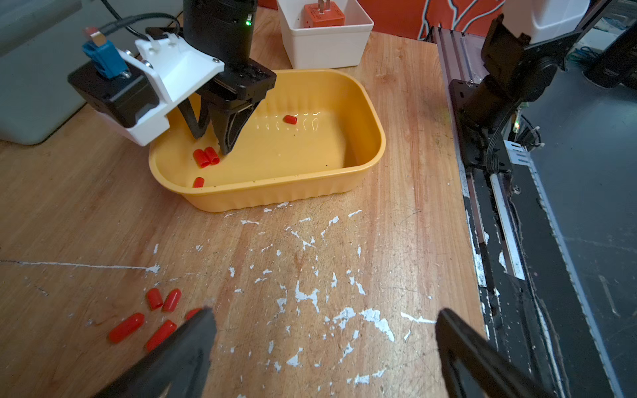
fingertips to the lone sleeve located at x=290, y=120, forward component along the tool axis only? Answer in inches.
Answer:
11.2 in forward.
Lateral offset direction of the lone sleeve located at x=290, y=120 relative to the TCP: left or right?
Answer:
Easy: left.
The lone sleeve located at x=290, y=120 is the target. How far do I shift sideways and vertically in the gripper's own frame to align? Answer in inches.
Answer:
The gripper should go 1.9 in left and 1.1 in up.
